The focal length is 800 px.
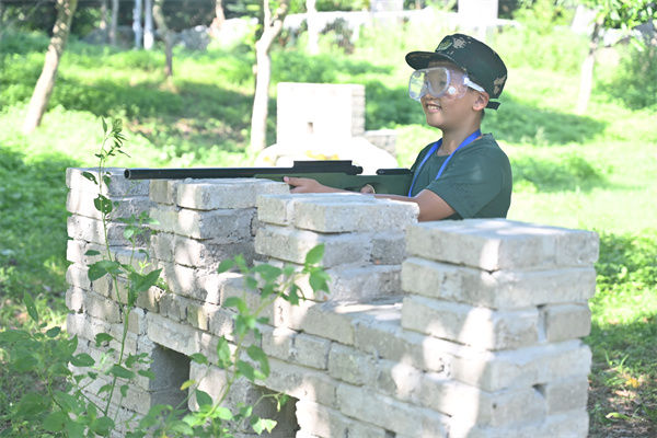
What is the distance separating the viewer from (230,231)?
11.4 feet

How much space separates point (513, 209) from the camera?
11.8m

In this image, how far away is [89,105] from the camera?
50.9 ft

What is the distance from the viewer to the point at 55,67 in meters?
13.5

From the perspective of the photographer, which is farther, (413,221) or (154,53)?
(154,53)

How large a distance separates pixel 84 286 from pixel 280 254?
5.96 ft

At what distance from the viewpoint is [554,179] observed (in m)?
15.0

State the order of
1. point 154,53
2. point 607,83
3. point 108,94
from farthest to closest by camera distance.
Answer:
point 607,83 > point 154,53 > point 108,94

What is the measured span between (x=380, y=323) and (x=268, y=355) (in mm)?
625

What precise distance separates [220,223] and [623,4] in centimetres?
381

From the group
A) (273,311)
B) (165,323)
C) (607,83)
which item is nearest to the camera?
(273,311)

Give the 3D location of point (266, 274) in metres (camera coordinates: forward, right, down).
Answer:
(2.56, -0.20, 0.18)

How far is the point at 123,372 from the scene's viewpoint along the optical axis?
116 inches

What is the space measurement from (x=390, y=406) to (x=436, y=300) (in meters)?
0.39

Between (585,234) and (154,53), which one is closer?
(585,234)

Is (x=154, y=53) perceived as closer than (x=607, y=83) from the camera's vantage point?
Yes

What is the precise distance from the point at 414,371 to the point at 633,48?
26.2 m

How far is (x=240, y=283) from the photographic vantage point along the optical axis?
3303mm

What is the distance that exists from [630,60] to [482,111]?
2511 cm

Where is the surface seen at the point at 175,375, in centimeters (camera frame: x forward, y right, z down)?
(389, -74, 76)

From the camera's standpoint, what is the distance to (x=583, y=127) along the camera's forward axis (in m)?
20.5

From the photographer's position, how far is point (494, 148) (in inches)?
133

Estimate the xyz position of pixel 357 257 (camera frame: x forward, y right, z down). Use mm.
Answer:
(2930, 106, 142)
